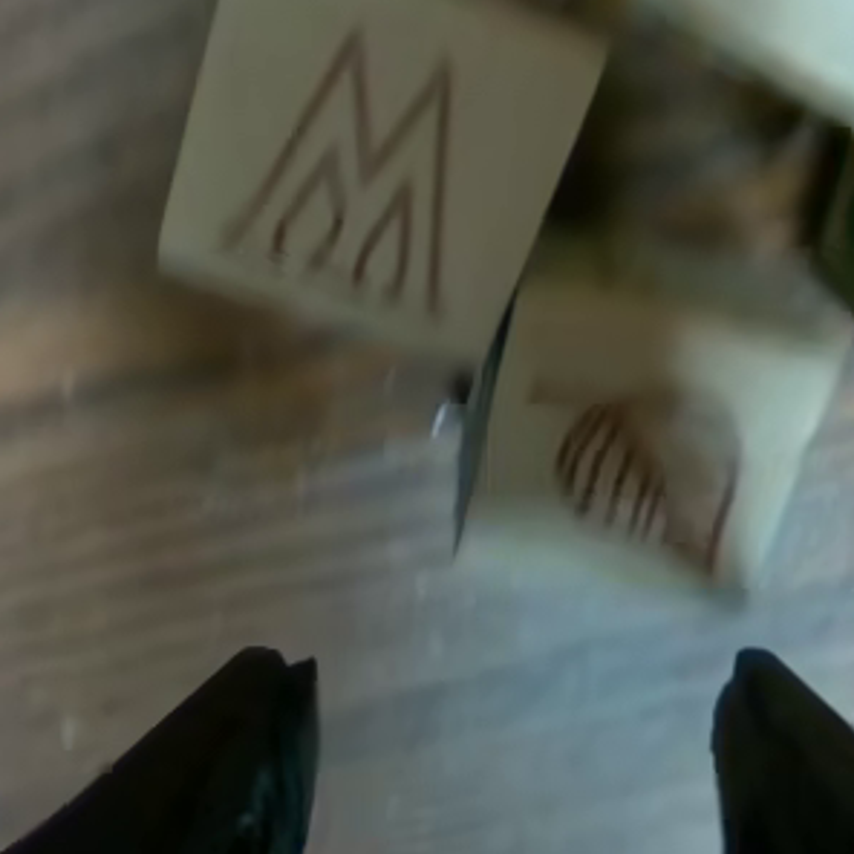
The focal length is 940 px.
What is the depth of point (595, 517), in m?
0.089
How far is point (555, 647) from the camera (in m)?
0.135
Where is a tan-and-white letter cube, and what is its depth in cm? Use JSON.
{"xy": [396, 90], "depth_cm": 7.5}
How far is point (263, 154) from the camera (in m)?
0.077
